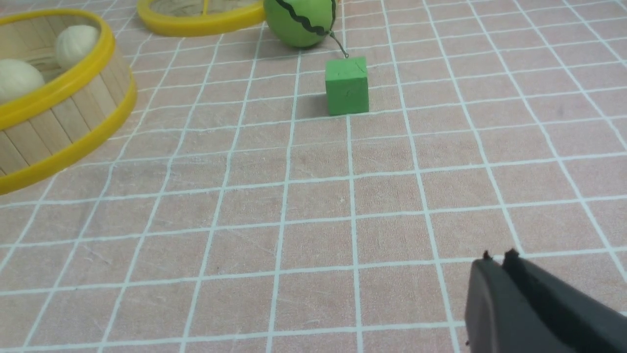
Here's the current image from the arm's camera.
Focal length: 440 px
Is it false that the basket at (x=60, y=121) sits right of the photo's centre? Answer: yes
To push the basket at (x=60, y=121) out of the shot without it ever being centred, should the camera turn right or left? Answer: right
